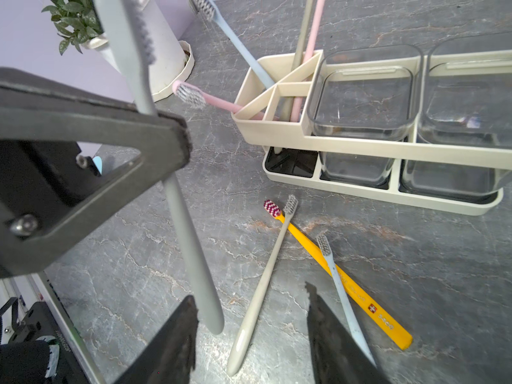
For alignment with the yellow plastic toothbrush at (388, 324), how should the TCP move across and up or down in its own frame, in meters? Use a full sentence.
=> The sideways and vertical offset from the gripper's axis to the yellow plastic toothbrush at (388, 324) is 0.117 m to the right and 0.093 m down.
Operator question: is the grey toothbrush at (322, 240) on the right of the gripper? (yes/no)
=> yes
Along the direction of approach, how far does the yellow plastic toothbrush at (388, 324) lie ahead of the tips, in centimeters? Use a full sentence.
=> Only counting the approach direction, the yellow plastic toothbrush at (388, 324) is forward of the fingertip plane by 5.4 cm.
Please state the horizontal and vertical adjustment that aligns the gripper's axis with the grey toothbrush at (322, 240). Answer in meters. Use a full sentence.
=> The sideways and vertical offset from the gripper's axis to the grey toothbrush at (322, 240) is 0.075 m to the right and 0.062 m down.
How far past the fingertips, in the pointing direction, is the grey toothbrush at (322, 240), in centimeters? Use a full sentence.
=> The forward offset of the grey toothbrush at (322, 240) from the gripper's fingertips along the tool axis is 11.8 cm.
